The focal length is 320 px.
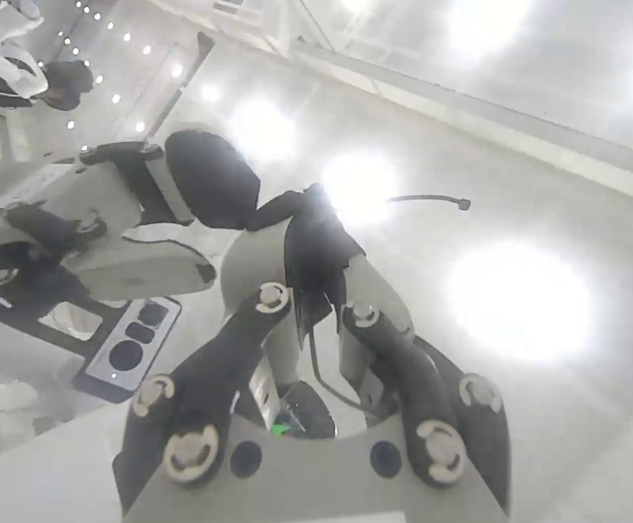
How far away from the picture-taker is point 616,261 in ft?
12.462

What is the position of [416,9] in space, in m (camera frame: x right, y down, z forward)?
(1.581, -4.001, 4.659)

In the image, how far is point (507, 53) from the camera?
4.033m

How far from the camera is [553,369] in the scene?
13.636 feet

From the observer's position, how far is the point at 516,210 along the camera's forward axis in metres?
4.257

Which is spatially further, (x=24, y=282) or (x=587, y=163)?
(x=587, y=163)

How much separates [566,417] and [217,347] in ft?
17.628

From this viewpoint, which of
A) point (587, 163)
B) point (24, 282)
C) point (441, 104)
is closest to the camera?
point (24, 282)

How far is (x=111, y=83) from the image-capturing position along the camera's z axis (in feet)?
20.021

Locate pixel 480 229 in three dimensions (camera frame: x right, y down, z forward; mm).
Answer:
(2317, -482, 4457)

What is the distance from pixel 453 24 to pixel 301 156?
9.980 feet

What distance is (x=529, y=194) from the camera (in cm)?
418.0

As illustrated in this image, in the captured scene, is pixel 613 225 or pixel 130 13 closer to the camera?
pixel 613 225

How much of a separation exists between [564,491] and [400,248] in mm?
3503

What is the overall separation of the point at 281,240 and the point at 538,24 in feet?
18.372

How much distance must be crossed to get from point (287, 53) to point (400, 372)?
6.681m

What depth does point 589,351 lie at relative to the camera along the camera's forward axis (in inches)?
156.32

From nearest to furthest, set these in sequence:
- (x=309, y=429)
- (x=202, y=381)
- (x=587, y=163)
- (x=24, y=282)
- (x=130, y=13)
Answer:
(x=202, y=381) < (x=24, y=282) < (x=309, y=429) < (x=587, y=163) < (x=130, y=13)

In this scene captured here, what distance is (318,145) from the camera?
17.606ft

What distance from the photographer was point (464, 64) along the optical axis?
4.333 m

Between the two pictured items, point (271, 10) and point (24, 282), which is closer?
point (24, 282)

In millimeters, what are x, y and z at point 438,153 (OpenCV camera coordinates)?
(1839, -1646, 4667)

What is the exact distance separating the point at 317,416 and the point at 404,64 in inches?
219.78
